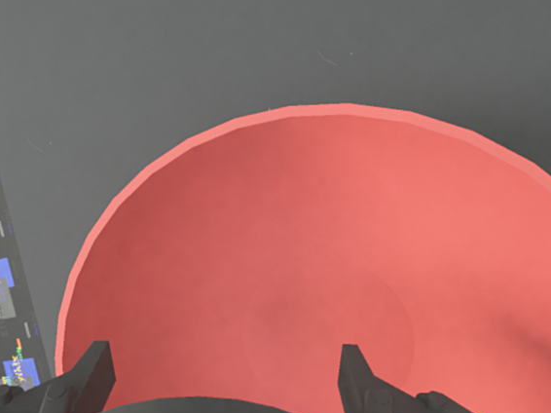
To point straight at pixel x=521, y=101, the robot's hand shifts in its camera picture up.
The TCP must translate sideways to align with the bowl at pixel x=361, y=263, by 2.3 inches to the right.
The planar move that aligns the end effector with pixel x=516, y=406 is 4.3 inches to the right and 1.1 inches down.
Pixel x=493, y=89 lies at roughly 6.1 inches from the camera.
